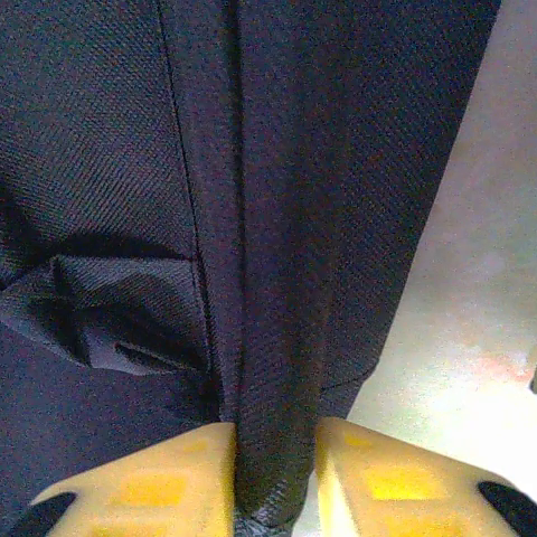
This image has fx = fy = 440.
<question>Alignment to the black bag fabric at pixel (276,280), two components please: lateral and vertical. Report lengths in cm.</question>
<answer>0.0 centimetres right, 3.6 centimetres up</answer>
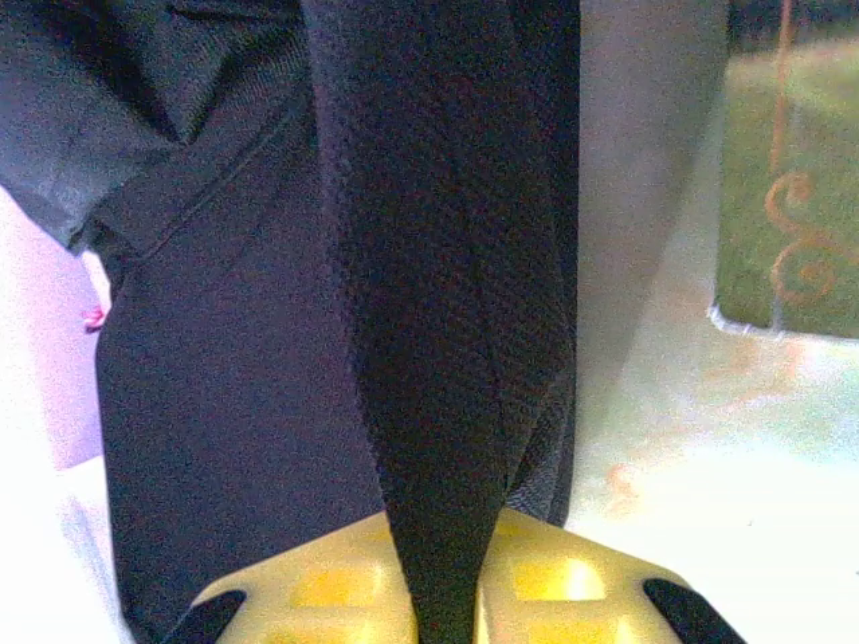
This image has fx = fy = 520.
<question>Alignment to the strap at pixel (430,269), two components please: lateral and vertical. Report lengths in cm.</question>
<answer>0.2 centimetres left, 5.0 centimetres up</answer>
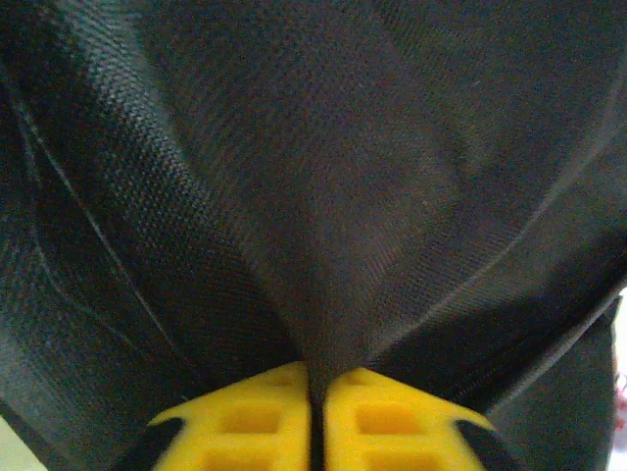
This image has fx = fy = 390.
<question>Alignment to the bag at pixel (323,196), two components please: lateral and vertical. Report lengths in cm.</question>
<answer>0.1 centimetres right, 4.0 centimetres up</answer>
